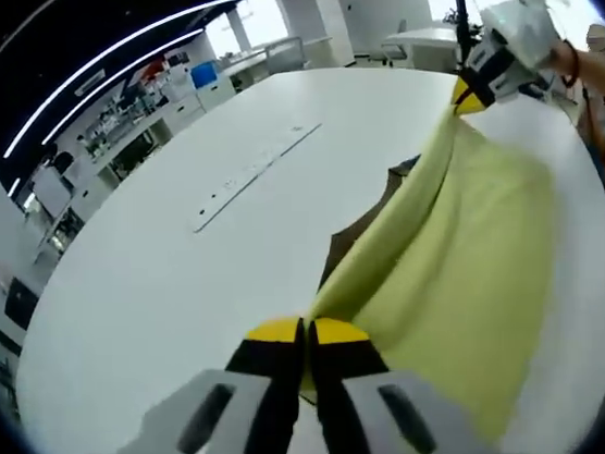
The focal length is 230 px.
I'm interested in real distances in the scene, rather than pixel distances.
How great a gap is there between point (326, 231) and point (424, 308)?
0.411 ft

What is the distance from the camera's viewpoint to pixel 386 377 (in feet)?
0.202

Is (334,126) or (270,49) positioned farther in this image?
(270,49)

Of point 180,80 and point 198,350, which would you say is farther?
point 180,80

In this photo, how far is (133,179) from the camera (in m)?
0.595

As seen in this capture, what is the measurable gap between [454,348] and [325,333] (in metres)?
0.104

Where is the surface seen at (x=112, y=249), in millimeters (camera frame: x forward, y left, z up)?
(361, 402, -51)

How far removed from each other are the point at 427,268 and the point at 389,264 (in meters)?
0.032

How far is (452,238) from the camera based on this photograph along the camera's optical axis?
0.167 metres

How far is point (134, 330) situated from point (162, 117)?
2.115m

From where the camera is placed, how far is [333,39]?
10.360ft

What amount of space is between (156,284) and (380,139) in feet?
1.258

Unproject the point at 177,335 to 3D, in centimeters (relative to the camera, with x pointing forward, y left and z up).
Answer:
(19.9, 13.3, -11.7)

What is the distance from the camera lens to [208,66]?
185.3 cm

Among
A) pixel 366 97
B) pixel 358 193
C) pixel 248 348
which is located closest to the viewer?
pixel 248 348

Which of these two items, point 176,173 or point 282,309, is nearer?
point 282,309

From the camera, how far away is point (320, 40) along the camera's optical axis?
8.793ft

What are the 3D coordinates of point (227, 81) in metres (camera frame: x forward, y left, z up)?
(1.946, 0.778, 1.509)

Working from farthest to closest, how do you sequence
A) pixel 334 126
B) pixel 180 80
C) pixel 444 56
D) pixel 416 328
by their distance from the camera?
pixel 180 80 → pixel 444 56 → pixel 334 126 → pixel 416 328

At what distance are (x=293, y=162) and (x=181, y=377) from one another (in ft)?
1.046

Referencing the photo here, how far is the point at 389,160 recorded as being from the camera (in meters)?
0.281

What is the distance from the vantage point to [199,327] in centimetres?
20.2

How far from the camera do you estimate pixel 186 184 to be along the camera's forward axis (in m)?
0.409
